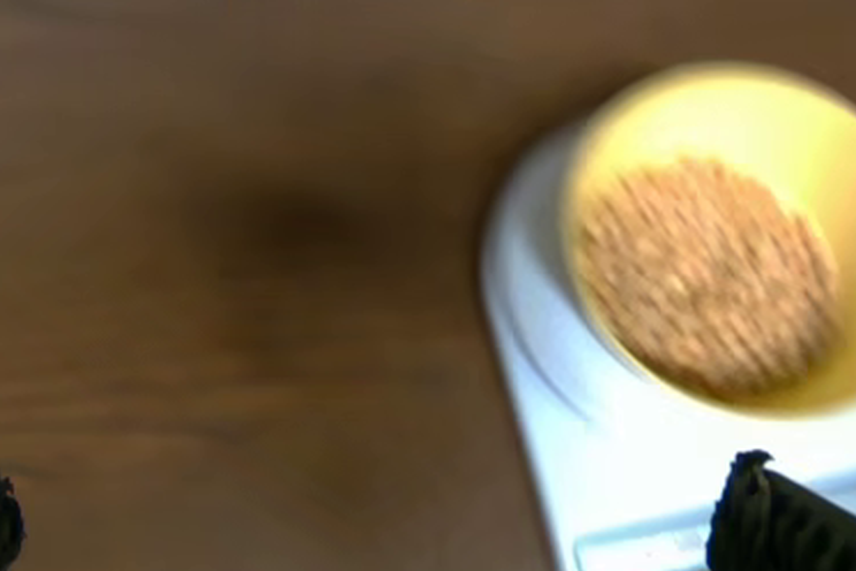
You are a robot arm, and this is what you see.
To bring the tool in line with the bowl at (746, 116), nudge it right.
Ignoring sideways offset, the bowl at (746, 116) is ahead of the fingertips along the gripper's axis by 186 mm.
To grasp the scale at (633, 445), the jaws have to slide right.
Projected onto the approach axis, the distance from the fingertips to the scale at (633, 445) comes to 142 mm.
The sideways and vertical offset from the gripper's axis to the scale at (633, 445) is 96 mm to the right and 112 mm down.
